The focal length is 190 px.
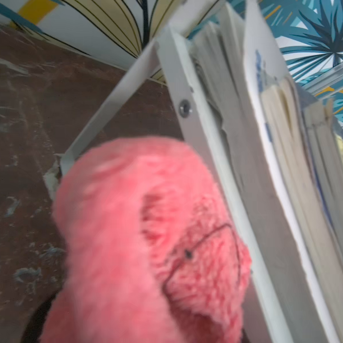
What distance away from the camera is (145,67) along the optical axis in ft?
0.34

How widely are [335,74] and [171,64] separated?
2.345 feet

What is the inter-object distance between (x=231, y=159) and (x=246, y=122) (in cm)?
1.7

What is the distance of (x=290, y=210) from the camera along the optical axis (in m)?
0.07

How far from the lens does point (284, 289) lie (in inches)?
3.05

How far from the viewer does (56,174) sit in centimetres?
20.9

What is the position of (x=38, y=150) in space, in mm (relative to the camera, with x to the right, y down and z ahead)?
(-124, -19, 206)

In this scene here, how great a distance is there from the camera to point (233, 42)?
7.5cm

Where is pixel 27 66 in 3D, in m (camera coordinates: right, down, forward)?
(-0.146, -0.103, 0.225)

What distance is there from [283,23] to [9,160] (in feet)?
1.49

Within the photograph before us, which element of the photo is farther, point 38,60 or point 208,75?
point 38,60

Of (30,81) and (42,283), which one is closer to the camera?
(42,283)

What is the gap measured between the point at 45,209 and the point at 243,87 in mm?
195

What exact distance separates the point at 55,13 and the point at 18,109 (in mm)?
119

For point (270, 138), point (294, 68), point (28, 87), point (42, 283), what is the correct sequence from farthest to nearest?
point (294, 68) → point (28, 87) → point (42, 283) → point (270, 138)

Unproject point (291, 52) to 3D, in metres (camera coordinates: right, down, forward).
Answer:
(0.285, -0.264, 0.413)

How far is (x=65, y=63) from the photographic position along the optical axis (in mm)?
252

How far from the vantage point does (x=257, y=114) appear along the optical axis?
0.07 meters

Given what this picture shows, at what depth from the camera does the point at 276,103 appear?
0.263ft

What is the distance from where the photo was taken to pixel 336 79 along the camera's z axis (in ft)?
1.74

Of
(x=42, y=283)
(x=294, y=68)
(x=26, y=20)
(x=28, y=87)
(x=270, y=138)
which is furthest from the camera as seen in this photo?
(x=294, y=68)

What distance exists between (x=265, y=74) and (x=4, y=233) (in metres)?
0.21

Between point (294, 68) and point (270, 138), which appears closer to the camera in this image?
point (270, 138)
